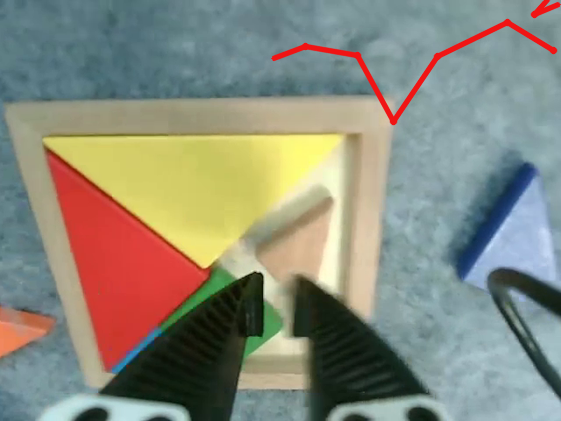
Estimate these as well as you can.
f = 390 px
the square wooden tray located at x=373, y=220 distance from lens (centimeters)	13.7
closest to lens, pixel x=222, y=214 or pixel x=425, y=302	pixel x=222, y=214
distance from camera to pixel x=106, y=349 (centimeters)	16.1
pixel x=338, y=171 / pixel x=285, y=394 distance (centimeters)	11.0
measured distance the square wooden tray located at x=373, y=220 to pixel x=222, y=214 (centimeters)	5.2
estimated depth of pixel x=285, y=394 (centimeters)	18.3
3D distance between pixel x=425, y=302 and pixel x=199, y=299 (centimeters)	9.0
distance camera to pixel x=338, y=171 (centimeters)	13.6
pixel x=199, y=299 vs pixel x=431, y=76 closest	pixel x=431, y=76
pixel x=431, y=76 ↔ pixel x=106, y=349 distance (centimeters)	15.9
